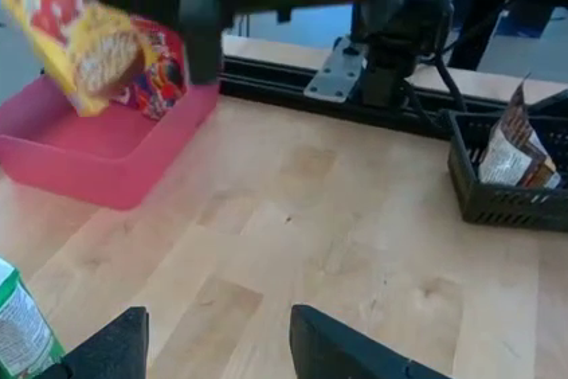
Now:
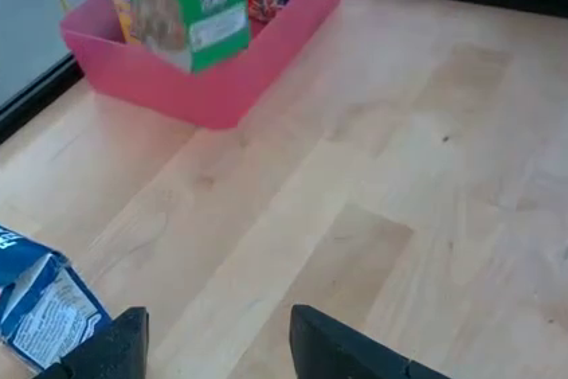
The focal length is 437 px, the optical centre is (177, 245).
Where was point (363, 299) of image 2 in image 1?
[220, 357]
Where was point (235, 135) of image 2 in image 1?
[122, 222]
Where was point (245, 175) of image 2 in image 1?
[128, 255]
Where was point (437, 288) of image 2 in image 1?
[279, 341]
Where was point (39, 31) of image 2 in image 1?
out of view
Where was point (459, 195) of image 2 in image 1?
[297, 264]
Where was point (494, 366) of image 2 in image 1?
out of view
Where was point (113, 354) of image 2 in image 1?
on the gripper
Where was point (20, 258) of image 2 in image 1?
out of view
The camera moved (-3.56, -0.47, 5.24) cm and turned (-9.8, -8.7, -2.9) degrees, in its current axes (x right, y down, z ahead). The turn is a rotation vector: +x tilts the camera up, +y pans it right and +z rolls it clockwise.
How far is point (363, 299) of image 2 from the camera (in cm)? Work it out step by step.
In image 1: (220, 357)
Lens distortion: small
With the camera's turn undone = (220, 357) rotated by (9.8, 8.7, 2.9) degrees = (282, 285)
Parallax in x = 282 - 363 = -81 px
Pixels from centre = 282 - 177 = 105 px
Depth = (focal length · move right - pixels from centre · move ahead) / parallax = (437 · (-3.56) - 105 · 5.24) / (-81) = (-1555.72 - 550.2) / (-81) = -2105.92 / (-81) = 26.0 cm
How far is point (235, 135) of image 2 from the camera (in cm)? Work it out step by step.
In image 1: (122, 222)
Lens distortion: small
With the camera's turn undone = (122, 222) rotated by (9.8, 8.7, 2.9) degrees = (191, 145)
Parallax in x = 191 - 235 = -44 px
Pixels from centre = 191 - 177 = 14 px
Depth = (focal length · move right - pixels from centre · move ahead) / parallax = (437 · (-3.56) - 14 · 5.24) / (-44) = (-1555.72 - 73.36) / (-44) = -1629.08 / (-44) = 37.0 cm
